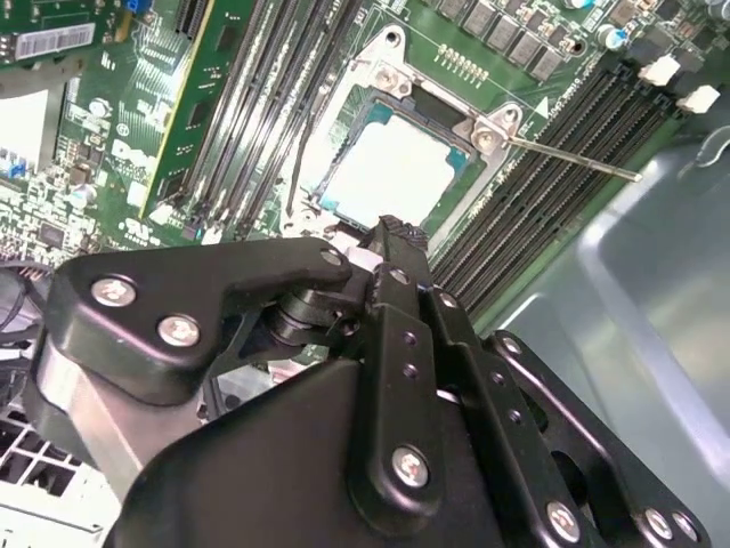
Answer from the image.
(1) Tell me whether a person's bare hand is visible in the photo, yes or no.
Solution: No, there is no bare hand in view.
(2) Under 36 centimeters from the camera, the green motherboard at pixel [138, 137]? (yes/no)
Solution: yes
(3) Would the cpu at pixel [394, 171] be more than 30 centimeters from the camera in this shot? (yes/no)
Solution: no
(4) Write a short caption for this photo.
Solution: Black gripper working above a computer motherboard
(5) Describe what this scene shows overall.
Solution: A black robotic gripper reaches over a green circuit board inside a computer or server case. Near its tip is a socket with a bright, shiny processor, with rows of long memory slots on either side. A smooth grey metal panel fills the right side of the view.
